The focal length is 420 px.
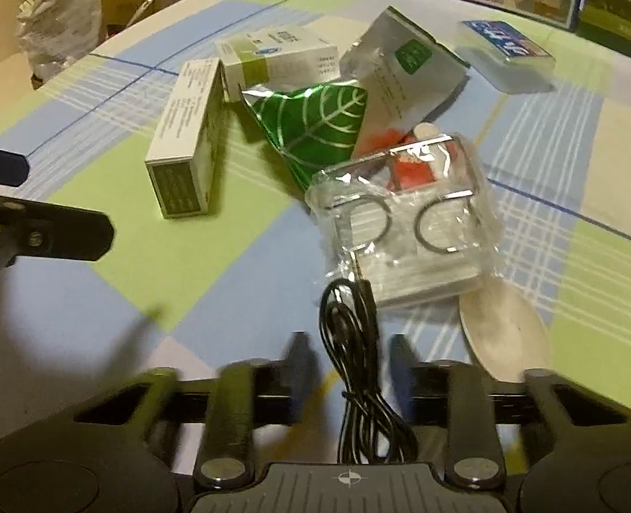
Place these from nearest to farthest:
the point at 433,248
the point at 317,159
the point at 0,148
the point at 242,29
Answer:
the point at 433,248 → the point at 317,159 → the point at 0,148 → the point at 242,29

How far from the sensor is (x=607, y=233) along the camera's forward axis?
20.6 cm

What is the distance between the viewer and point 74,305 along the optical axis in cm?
19.3

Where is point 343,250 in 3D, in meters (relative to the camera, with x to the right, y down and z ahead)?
(0.012, -0.003, 0.192)

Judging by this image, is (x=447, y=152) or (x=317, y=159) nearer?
(x=447, y=152)

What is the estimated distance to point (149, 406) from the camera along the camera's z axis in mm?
75

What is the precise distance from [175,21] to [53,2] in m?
0.739

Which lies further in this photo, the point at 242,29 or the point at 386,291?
the point at 242,29

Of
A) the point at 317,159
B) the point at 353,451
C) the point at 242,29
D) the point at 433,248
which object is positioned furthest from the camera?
the point at 242,29

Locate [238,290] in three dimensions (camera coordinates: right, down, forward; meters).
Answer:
(-0.036, 0.016, 0.197)

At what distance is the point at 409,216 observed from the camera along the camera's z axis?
0.180 metres

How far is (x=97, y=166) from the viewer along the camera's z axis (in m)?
0.266

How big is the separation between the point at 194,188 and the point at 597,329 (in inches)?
8.31

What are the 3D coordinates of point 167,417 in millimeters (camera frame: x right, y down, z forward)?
(-29, 31, 77)

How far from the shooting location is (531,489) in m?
0.049

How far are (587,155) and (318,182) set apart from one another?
194 mm

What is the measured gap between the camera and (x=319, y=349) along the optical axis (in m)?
0.167

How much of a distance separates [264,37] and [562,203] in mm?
236

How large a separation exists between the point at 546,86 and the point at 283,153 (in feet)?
0.768

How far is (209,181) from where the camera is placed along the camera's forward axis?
23.5 cm

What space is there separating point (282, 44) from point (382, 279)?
0.179 m

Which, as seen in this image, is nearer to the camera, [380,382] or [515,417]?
[515,417]

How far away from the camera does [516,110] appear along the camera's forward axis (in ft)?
0.932
